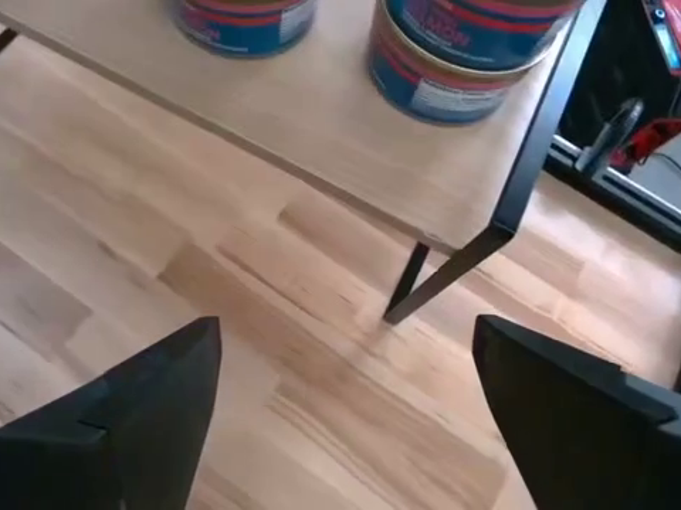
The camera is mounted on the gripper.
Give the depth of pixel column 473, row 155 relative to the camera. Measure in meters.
0.236 m

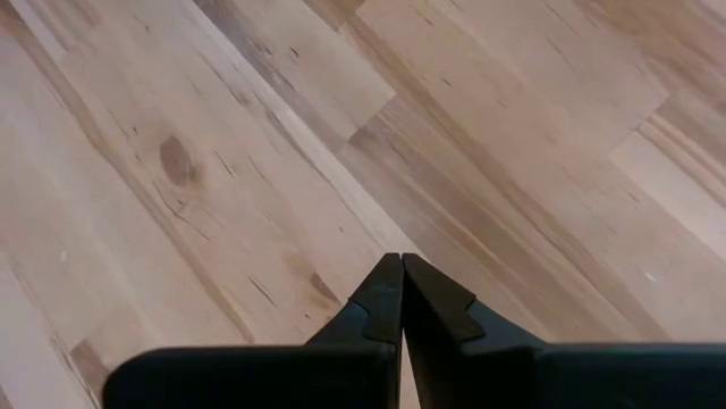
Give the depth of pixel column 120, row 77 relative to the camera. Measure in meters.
0.212 m

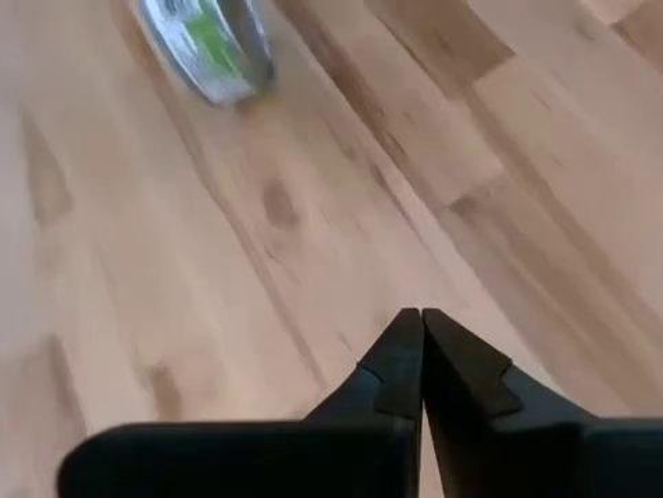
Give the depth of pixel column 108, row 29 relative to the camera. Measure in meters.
0.347 m

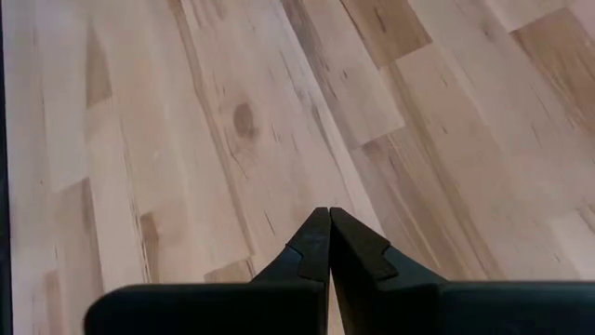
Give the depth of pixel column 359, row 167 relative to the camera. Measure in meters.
0.209 m

